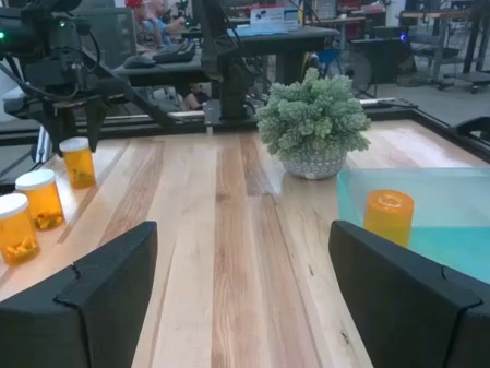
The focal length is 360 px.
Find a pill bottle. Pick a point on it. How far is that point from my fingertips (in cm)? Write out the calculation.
Where the fingertips would meet: pixel (244, 234), depth ~ 10.9 cm
Pill bottle: pixel (79, 163), depth ~ 54.2 cm
Forward = object depth - fingertip depth = 54.2 - 10.9 = 43.3 cm
Right of the fingertips ~ -20.9 cm
Down from the fingertips ~ -3.4 cm
Distance = sqrt(forward**2 + right**2 + down**2) = sqrt(43.3**2 + (-20.9)**2 + (-3.4)**2) = 48.2 cm
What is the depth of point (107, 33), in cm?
191.3
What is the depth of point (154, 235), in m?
0.101
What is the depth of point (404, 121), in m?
0.733
